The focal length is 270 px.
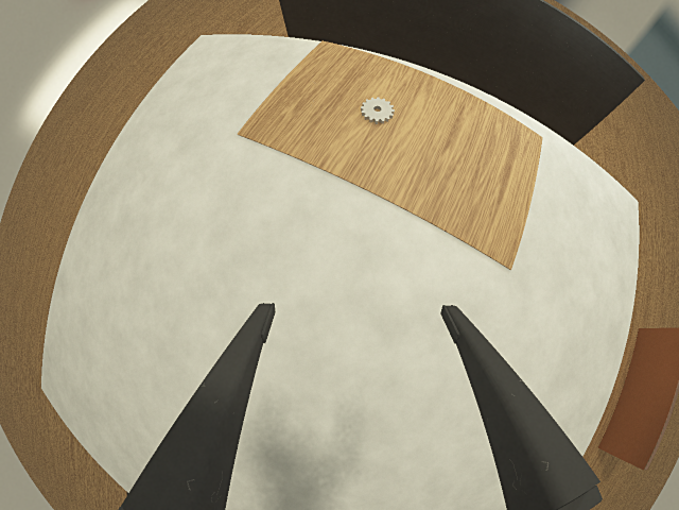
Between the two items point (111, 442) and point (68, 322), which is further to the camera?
point (68, 322)

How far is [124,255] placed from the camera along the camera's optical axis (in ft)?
1.139

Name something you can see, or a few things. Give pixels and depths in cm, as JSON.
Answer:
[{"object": "gear", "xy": [375, 115], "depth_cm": 35.3}]

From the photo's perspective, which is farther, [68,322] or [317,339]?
[68,322]

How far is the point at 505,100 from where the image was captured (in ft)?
2.181

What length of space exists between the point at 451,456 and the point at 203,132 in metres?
0.619

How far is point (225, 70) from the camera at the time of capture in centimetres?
40.9

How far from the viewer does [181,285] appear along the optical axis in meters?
0.332

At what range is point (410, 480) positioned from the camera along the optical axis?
0.265 metres

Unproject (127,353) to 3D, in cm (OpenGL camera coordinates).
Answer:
(-33.9, -15.7, -31.7)

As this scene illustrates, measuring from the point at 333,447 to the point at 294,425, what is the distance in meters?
0.059

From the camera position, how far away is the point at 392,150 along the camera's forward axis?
0.348m

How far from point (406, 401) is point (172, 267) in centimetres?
36.6

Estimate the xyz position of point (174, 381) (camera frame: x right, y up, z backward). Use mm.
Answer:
(-238, -183, -306)

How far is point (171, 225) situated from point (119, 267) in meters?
0.132

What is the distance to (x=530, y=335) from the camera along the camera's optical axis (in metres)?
0.293

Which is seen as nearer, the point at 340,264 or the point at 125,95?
the point at 340,264

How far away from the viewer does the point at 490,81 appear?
629mm
